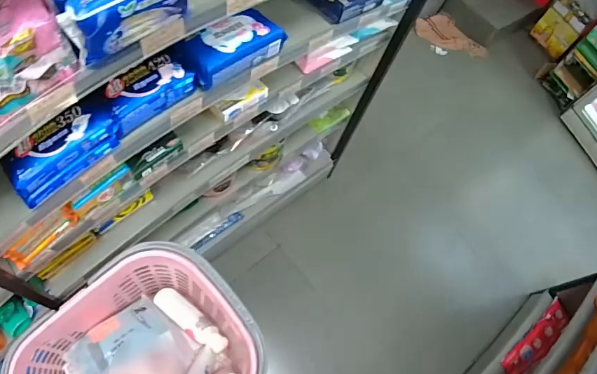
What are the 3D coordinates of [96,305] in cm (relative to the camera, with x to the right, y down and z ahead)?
(-34.8, 19.2, 66.5)

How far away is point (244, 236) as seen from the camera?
1.36 meters

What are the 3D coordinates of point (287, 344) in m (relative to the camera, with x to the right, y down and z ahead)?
(-0.037, 0.552, 1.451)

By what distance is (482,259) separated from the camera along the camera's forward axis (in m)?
1.59

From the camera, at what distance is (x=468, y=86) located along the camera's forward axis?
6.264ft

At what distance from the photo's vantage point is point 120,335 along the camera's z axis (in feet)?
2.24

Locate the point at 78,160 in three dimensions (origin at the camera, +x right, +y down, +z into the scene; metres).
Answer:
(-0.284, -0.046, 0.513)

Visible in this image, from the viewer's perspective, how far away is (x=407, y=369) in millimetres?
1453

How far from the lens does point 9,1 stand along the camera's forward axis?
322 mm

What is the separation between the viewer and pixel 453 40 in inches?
77.54

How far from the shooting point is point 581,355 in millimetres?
984

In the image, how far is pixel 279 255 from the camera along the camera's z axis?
4.682 ft
